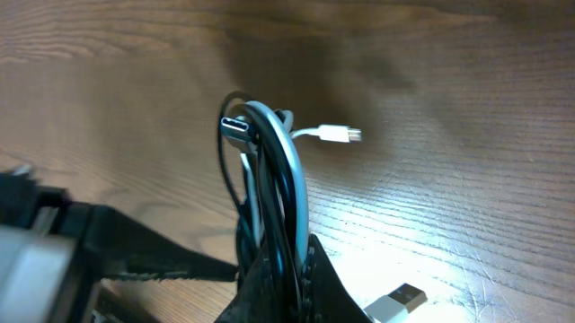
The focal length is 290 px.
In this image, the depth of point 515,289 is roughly 187mm.
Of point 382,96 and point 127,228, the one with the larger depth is point 382,96.
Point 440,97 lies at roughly 192mm from the camera.
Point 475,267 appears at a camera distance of 197mm.
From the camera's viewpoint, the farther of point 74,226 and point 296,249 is point 74,226.
